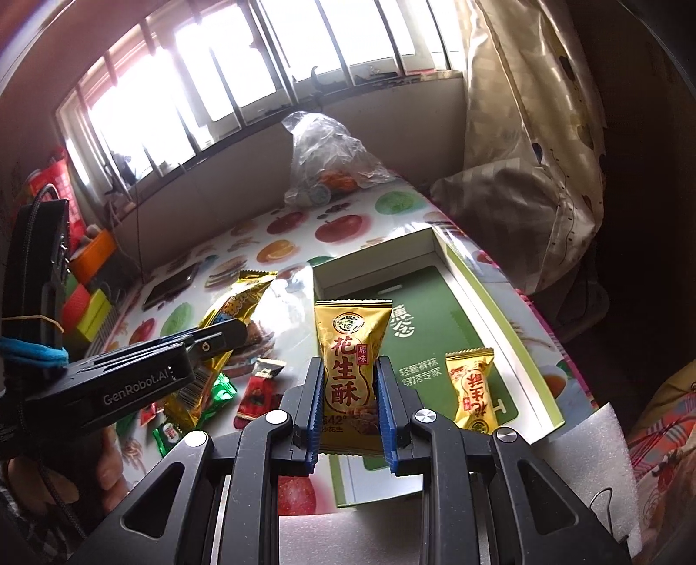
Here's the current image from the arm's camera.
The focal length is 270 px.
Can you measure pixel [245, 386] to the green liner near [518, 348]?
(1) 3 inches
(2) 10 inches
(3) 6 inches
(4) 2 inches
2

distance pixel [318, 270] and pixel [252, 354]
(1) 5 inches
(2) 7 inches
1

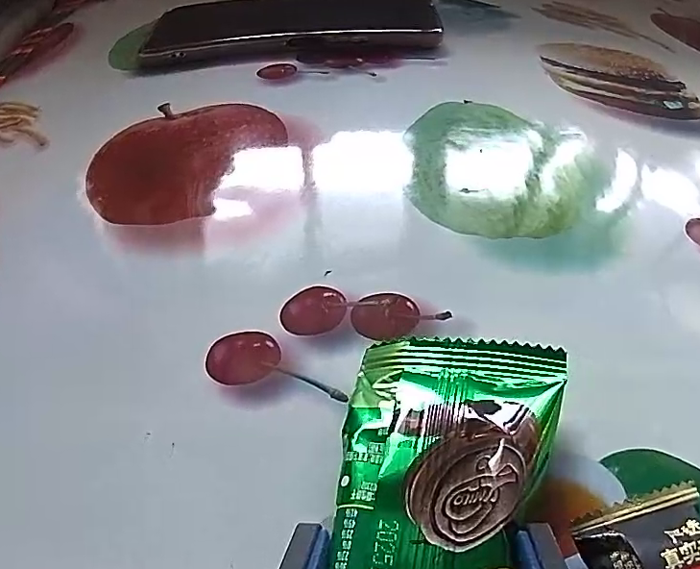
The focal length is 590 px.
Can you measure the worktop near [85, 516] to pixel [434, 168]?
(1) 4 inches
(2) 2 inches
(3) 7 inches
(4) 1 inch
3

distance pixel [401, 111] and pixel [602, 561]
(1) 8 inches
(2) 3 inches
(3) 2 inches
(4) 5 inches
1

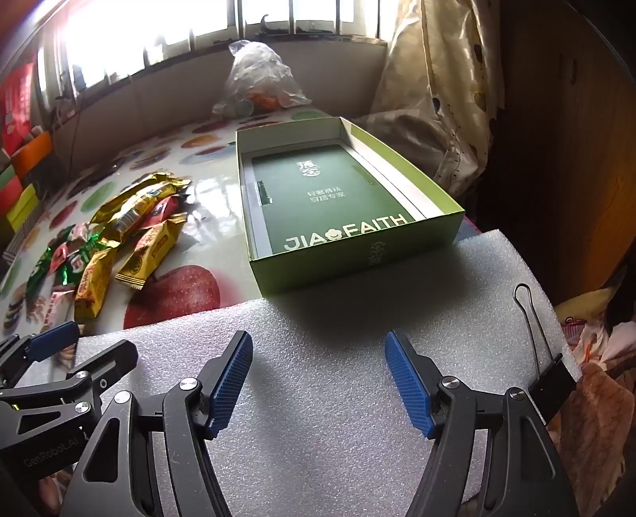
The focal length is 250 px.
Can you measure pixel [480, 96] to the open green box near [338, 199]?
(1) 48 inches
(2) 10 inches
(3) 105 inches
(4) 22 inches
4

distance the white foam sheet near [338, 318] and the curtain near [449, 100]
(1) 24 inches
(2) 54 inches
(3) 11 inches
1

